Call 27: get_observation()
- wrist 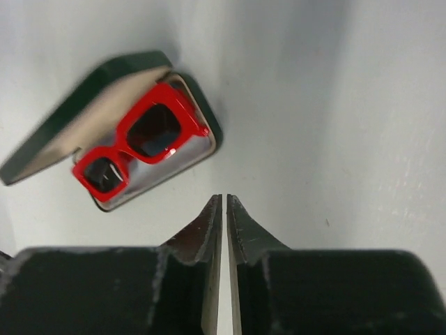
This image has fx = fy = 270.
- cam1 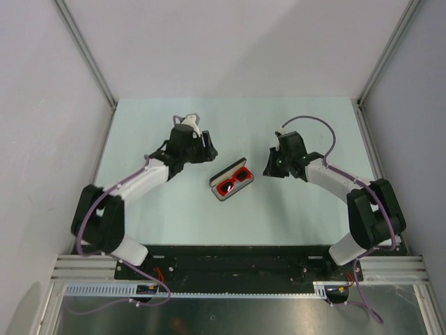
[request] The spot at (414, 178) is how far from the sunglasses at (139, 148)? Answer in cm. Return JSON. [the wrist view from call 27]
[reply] {"value_cm": 19.6}
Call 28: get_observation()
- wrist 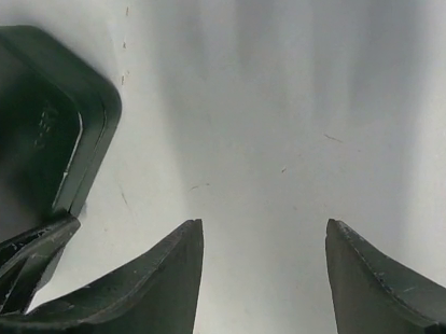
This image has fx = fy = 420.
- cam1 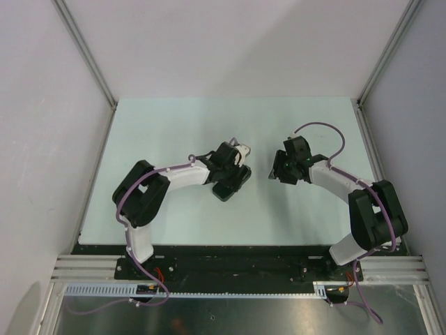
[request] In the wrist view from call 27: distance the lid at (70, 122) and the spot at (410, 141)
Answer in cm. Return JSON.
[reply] {"value_cm": 20.4}
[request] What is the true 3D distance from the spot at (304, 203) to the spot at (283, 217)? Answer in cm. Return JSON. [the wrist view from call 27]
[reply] {"value_cm": 2.0}
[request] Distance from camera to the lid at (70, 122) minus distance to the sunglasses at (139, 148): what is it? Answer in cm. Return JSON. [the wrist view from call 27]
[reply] {"value_cm": -6.1}
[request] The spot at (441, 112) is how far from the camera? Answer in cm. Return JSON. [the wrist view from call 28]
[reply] {"value_cm": 14.9}
